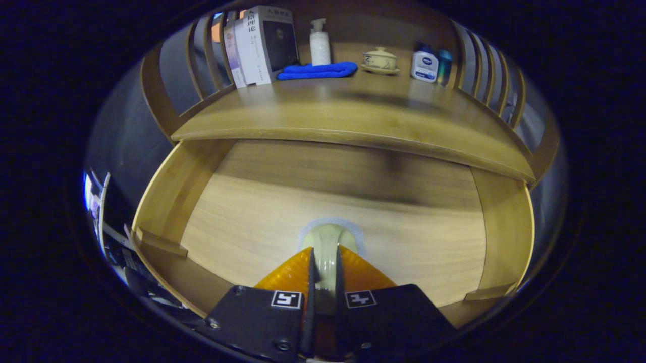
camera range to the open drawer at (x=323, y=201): 20 cm
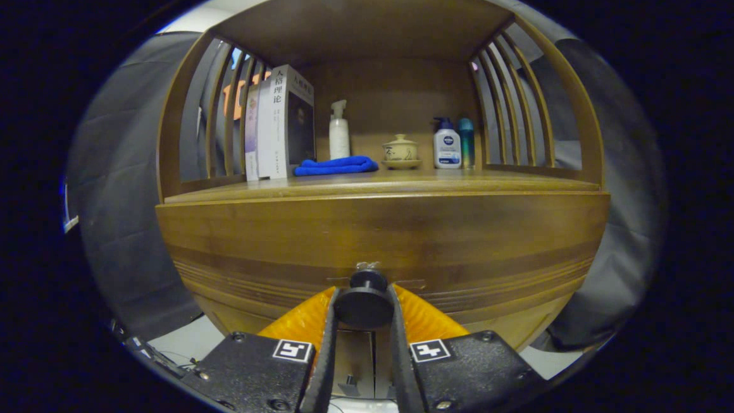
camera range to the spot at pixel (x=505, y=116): 30 cm
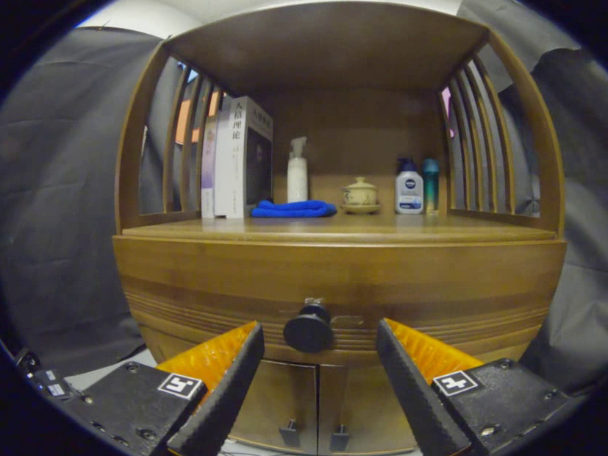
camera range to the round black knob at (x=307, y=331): 16 cm
